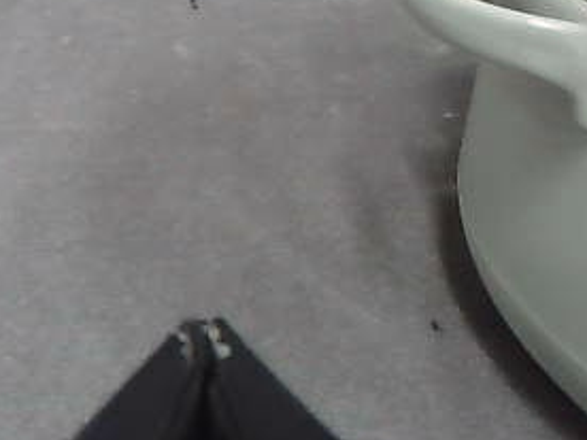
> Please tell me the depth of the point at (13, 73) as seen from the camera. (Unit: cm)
Approx. 44.2 centimetres.
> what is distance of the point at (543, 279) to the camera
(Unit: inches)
Approx. 10.2 inches.
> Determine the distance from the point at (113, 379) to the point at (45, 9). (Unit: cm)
Approx. 27.6 centimetres.
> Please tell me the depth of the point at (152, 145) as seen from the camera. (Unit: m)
Approx. 0.396 metres.
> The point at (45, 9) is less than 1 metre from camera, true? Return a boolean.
True
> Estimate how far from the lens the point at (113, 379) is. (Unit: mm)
Approx. 291 millimetres.
